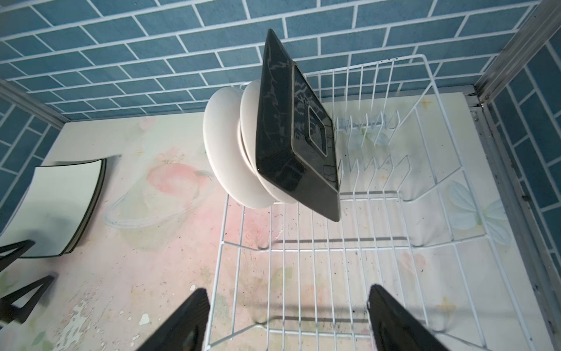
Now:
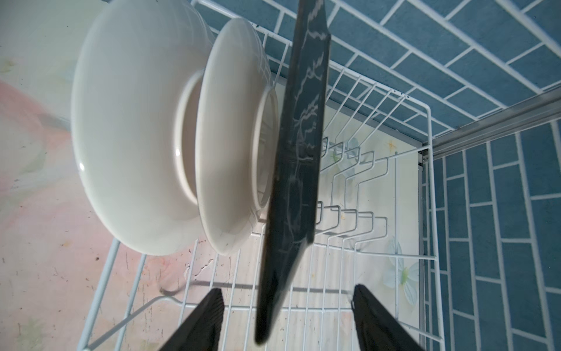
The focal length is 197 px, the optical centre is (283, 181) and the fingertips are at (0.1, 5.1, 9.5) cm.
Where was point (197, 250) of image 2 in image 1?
[274, 221]
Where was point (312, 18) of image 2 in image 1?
[270, 59]
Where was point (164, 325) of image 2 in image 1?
[264, 268]
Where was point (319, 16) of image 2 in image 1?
[274, 55]
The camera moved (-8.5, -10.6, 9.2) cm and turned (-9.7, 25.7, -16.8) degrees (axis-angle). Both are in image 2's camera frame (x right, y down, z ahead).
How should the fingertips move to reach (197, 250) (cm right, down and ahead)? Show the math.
Match in image 1: (274, 221)
Lens distortion: small
With the camera's turn undone = (274, 221) rotated by (9.7, -25.7, 16.8) degrees = (171, 171)
Shift in y = 171 - 250 = -79 px
Pixels from centre = 171 - 181 = -10 px
Depth = (focal length * move down - pixels from centre * move ahead) / shift = (197 * (-10.6) - (-10) * 9.2) / (-79) = (-2088.2 - (-92)) / (-79) = -1996.2 / (-79) = 25.3 cm
Right of the camera: about -11.0 cm
Down from the camera: about 8.3 cm
Offset = (right, down, depth) - fingertips = (-11.0, 8.3, 25.3) - (0.1, 5.1, 9.5) = (-11.1, 3.2, 15.8) cm
If I closed now, would that point be between the fingertips? no
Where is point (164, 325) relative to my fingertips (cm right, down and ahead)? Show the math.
Match in image 1: (264, 268)
Lens distortion: small
With the camera's turn undone = (264, 268) rotated by (9.7, -25.7, 16.8) degrees = (145, 219)
Shift in y = 219 - 325 = -106 px
Pixels from centre = 219 - 181 = 38 px
Depth = (focal length * move down - pixels from centre * move ahead) / shift = (197 * (-10.6) - 38 * 9.2) / (-106) = (-2088.2 - 349.6) / (-106) = -2437.8 / (-106) = 23.0 cm
Right of the camera: about -13.9 cm
Down from the camera: about 15.7 cm
Offset = (right, down, depth) - fingertips = (-13.9, 15.7, 23.0) - (0.1, 5.1, 9.5) = (-14.0, 10.6, 13.5) cm
If I closed now, would that point be between the fingertips? no
